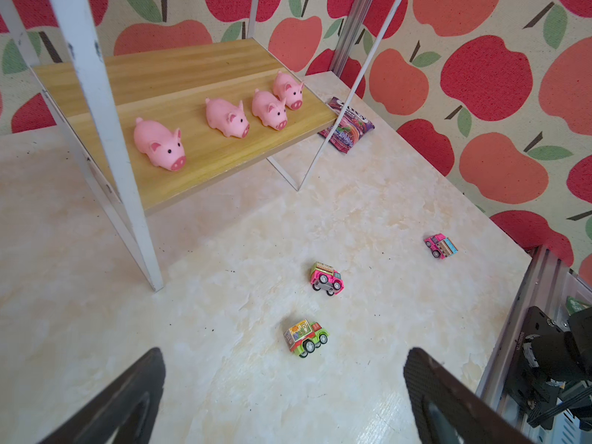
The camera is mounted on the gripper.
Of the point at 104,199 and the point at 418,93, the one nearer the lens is the point at 104,199.
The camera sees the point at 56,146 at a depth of 0.373 m.
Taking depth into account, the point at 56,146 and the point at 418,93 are 0.806 m apart.
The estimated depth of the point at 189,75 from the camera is 0.303 m.
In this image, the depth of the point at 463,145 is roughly 0.665 m.
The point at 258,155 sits 0.273 m from the camera.
